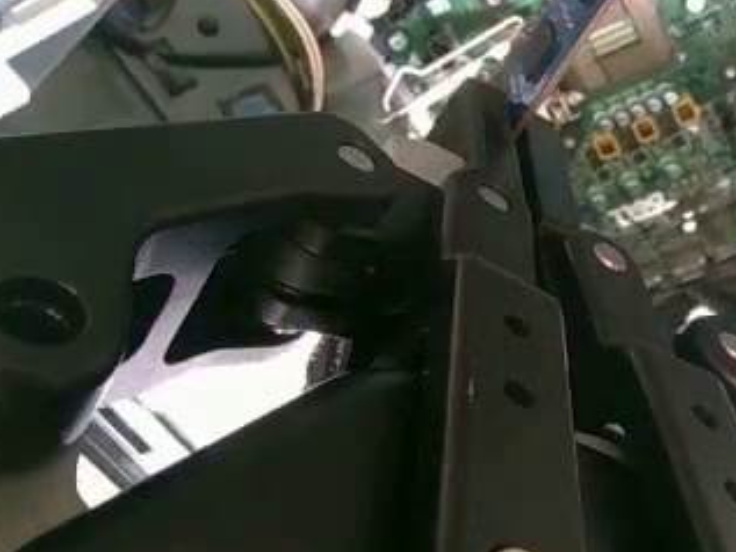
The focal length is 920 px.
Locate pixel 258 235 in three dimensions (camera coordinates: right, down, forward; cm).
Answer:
(-1.1, -0.5, 10.0)

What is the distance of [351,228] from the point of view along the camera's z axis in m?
0.104

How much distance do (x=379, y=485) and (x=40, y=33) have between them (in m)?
0.182

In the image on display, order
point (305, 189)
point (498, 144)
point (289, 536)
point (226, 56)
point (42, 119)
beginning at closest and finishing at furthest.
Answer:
point (289, 536), point (305, 189), point (498, 144), point (42, 119), point (226, 56)

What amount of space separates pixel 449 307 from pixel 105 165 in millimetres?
35

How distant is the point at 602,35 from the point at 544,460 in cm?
31.8

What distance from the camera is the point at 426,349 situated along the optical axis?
0.091 m

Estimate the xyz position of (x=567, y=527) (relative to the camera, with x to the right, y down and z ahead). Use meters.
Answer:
(0.015, 0.019, 0.071)

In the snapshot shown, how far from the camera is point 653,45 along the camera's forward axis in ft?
1.179

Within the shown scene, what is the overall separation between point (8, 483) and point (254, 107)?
349 millimetres

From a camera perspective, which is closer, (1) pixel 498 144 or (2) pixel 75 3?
(1) pixel 498 144

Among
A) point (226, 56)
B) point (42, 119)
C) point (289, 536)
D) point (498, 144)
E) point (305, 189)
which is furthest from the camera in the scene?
point (226, 56)

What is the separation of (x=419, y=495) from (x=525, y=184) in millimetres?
67

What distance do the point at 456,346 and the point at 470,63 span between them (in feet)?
0.965

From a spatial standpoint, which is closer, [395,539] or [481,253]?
[395,539]

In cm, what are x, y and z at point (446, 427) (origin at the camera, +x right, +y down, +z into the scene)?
(0.6, 1.2, 7.5)

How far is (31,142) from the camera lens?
0.087 m

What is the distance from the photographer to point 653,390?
89 mm

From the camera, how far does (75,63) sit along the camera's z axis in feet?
1.206

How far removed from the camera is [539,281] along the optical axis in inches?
4.48

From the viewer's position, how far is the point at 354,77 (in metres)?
0.396

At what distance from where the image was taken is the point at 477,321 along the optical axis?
3.44 inches

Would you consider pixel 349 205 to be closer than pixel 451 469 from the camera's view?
No
